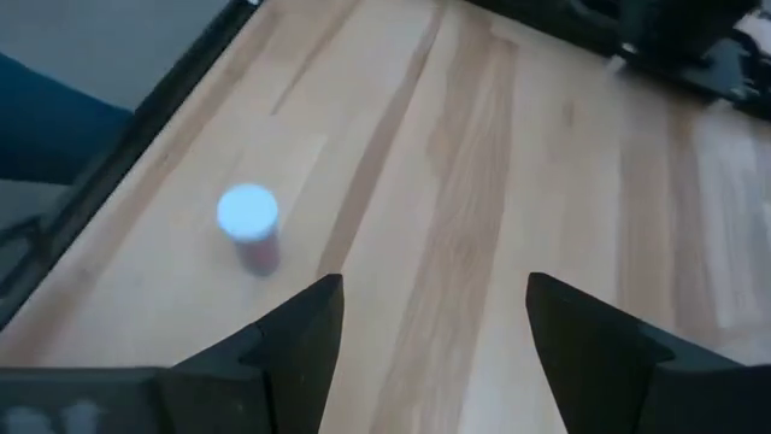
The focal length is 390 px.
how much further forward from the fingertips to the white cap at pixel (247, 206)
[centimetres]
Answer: I'd say 7 centimetres.
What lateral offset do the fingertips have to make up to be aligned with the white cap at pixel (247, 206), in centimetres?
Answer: Around 7 centimetres to the left.
